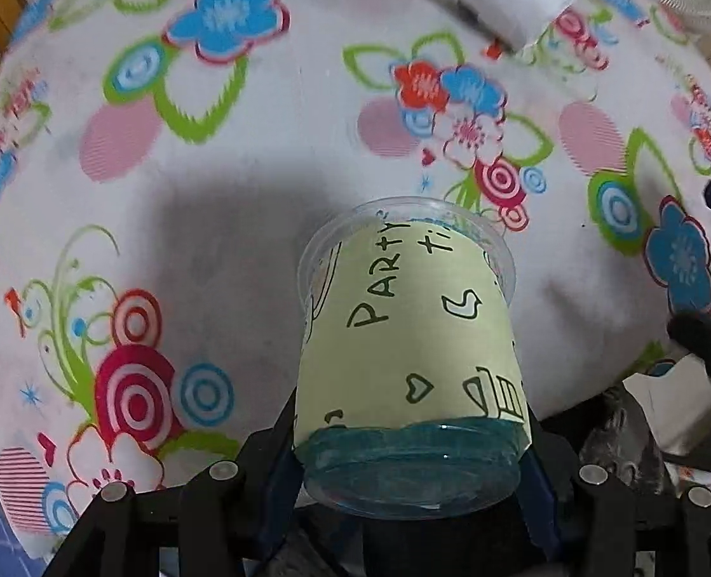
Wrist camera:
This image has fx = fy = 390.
Input: Am I right that the party cup at (408, 353) is closer to the camera than the point at (84, 250), or not? Yes or no?
Output: Yes.
Input: How far from the camera would you say the point at (652, 232) is?
Output: Roughly 7.8 in from the viewpoint.
Input: What is the distance between the camera and the point at (577, 341)?
Output: Approximately 7.1 in.
Input: Report the point-to-point distance between the point at (84, 250) and the party cup at (408, 353).
Output: Close to 7.3 in.
Input: For the point at (379, 488) and the point at (576, 132), which is farther from the camera?
Output: The point at (576, 132) lies farther out.
Input: Need depth of the point at (428, 26) from the camera.
Output: Estimated at 8.3 in.
Input: Give me the range from the camera to the point at (173, 313).
Output: 6.7 in.
Input: I'm wondering how far the point at (428, 26) is from the point at (576, 132).
Output: Estimated: 4.7 in.
